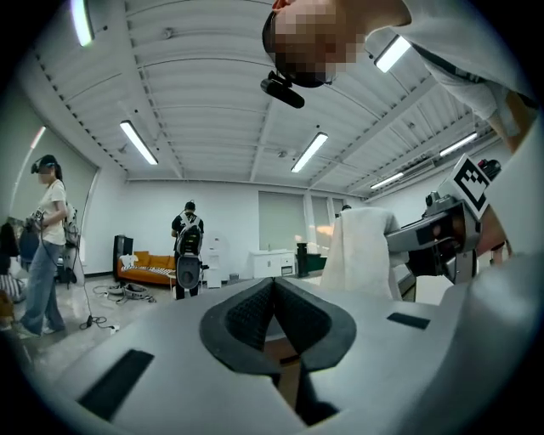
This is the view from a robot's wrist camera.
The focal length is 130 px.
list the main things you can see black gripper fingers, people, orange sofa, white cabinet, ceiling lights, cables on the floor, square marker tag
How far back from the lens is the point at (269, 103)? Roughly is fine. 1.6 meters
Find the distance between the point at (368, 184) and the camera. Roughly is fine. 4.2 meters
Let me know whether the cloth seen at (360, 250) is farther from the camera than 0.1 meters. yes
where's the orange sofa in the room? It's against the back wall, to the left of the person standing in the background.
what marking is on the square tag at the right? black and white fiducial-style pattern
